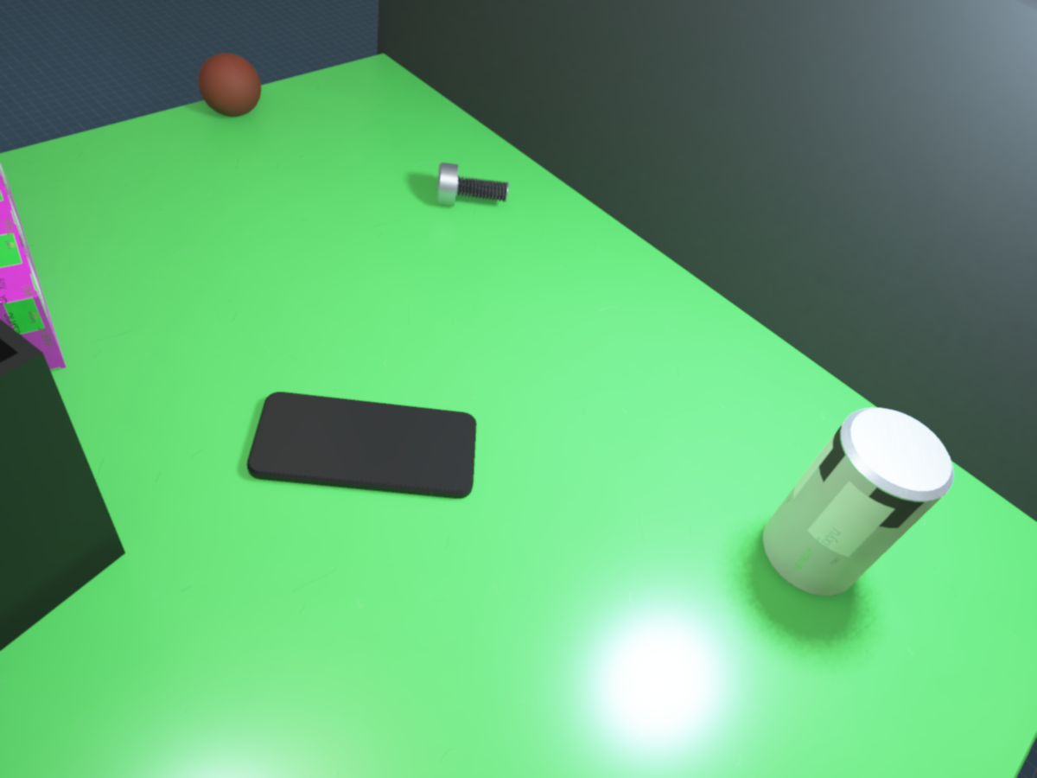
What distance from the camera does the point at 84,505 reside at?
40.3cm

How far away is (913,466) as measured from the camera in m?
0.437

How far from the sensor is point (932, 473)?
0.436m

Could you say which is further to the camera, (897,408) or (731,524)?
(897,408)

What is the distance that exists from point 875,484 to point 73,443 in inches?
16.25

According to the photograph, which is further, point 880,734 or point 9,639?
point 880,734

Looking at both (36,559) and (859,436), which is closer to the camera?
(36,559)

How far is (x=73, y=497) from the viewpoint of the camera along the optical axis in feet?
1.290

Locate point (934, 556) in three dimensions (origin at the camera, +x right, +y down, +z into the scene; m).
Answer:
(0.294, 0.118, 0.553)

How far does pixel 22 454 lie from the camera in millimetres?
350

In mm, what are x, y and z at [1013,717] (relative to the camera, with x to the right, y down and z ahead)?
(304, 202, 481)

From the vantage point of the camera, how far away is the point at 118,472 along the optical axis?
0.489 m

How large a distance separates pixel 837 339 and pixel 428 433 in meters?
0.347

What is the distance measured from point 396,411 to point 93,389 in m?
0.202

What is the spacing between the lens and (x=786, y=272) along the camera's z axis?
0.647m

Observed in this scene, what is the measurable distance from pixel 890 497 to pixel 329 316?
0.410m

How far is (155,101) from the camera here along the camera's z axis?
1902mm
